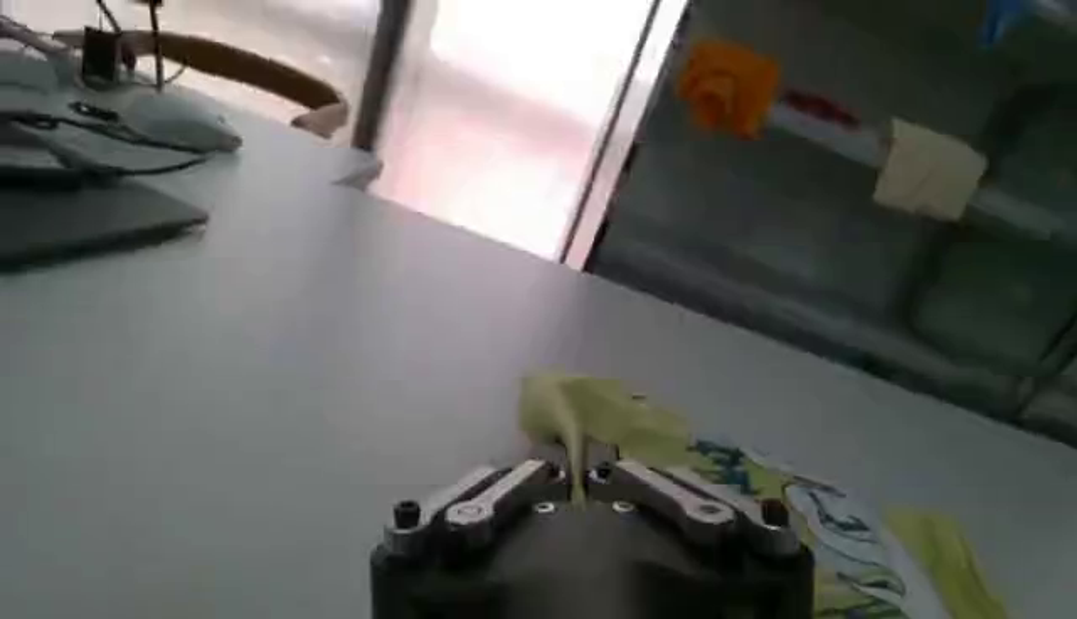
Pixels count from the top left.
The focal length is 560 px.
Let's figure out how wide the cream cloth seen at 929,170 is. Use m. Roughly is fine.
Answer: 0.20
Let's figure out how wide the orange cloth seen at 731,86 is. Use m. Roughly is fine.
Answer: 0.19
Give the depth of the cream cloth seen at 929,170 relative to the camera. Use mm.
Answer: 1108
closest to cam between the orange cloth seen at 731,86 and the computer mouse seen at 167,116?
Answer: computer mouse
